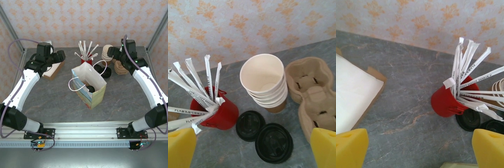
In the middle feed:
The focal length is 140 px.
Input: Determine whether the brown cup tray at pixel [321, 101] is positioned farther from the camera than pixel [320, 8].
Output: No
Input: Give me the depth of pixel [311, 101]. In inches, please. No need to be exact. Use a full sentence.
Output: Pixel [311, 101] appears at a camera distance of 12 in.
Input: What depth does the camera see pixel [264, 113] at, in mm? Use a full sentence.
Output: Looking through the camera, pixel [264, 113] is about 414 mm away.
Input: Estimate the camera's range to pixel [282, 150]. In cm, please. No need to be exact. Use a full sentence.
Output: The z-distance from the camera to pixel [282, 150] is 32 cm.
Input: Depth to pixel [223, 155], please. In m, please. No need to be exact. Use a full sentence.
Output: Along the camera's viewing axis, pixel [223, 155] is 0.39 m out.
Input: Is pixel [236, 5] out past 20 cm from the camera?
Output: Yes
